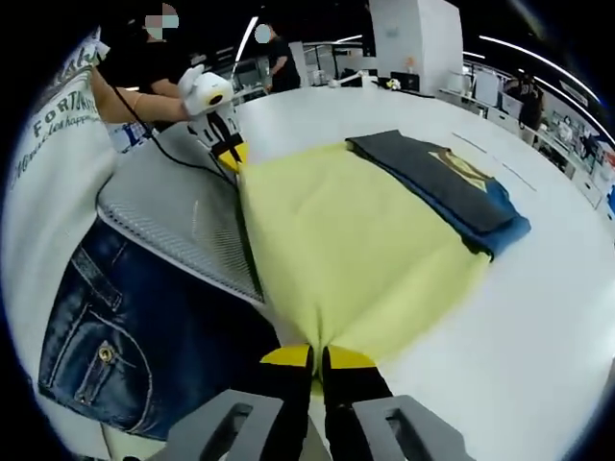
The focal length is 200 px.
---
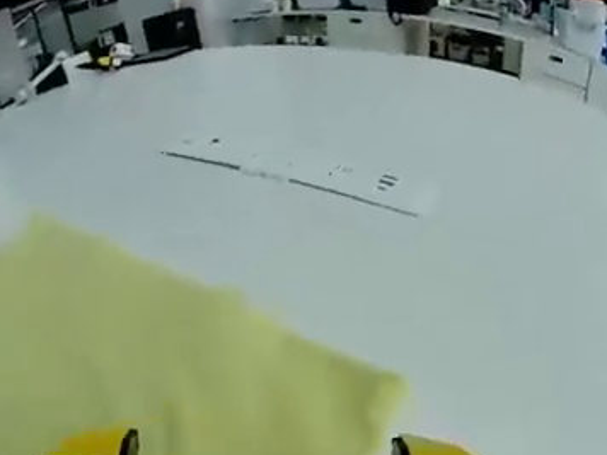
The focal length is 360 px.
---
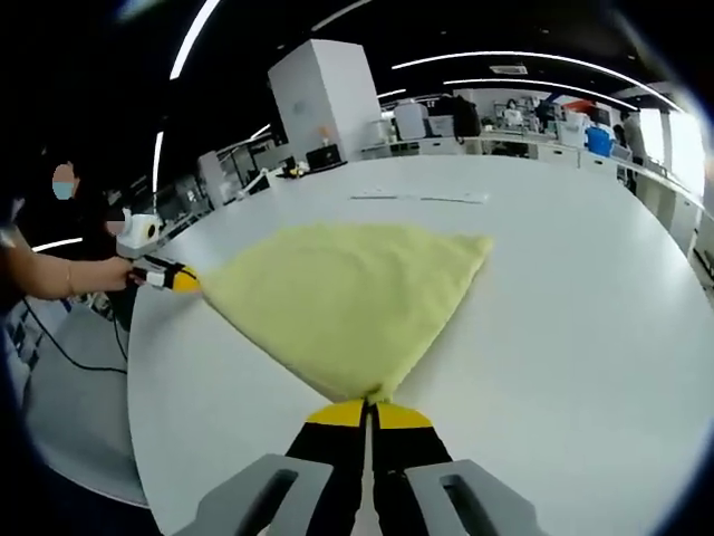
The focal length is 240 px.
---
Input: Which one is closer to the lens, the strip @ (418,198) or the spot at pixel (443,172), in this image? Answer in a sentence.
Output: When the strip @ (418,198) and the spot at pixel (443,172) are compared by distance to the camera, the closer is the strip @ (418,198).
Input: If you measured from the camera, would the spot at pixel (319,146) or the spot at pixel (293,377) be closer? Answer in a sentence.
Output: Measured from the camera, the closer of the spot at pixel (319,146) and the spot at pixel (293,377) is the spot at pixel (293,377).
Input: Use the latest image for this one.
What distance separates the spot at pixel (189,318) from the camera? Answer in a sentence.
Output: Looking through the camera, the spot at pixel (189,318) is about 26.5 centimetres away.
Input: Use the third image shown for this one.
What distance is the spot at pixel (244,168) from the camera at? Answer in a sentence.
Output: The camera is separated from the spot at pixel (244,168) by 435.5 centimetres.
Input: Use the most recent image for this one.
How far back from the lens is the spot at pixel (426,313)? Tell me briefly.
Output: The depth of the spot at pixel (426,313) is 16.4 centimetres.
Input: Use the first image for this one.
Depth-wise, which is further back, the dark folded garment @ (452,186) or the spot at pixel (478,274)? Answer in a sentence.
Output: Of the dark folded garment @ (452,186) and the spot at pixel (478,274), the more distant from the viewpoint is the dark folded garment @ (452,186).
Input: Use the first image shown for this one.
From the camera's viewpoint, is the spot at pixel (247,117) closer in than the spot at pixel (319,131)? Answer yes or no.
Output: no
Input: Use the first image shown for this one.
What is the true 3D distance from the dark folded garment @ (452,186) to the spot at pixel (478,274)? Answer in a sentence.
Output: The distance separating the dark folded garment @ (452,186) and the spot at pixel (478,274) is roughly 15.4 centimetres.
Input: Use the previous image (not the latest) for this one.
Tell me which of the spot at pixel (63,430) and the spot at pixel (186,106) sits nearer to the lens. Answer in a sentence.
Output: Of the two, the spot at pixel (63,430) and the spot at pixel (186,106), the one nearest the camera is the spot at pixel (63,430).
